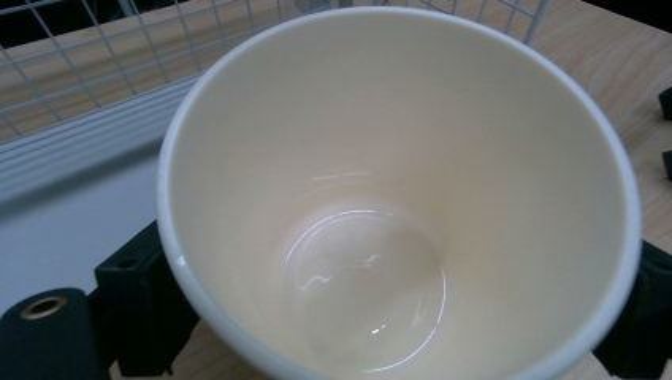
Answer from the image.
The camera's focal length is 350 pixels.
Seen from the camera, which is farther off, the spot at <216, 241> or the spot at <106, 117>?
the spot at <106, 117>
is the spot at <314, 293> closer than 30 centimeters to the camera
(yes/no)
yes
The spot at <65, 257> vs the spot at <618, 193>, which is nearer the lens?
the spot at <618, 193>
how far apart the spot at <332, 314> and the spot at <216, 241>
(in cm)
5.4 centimeters
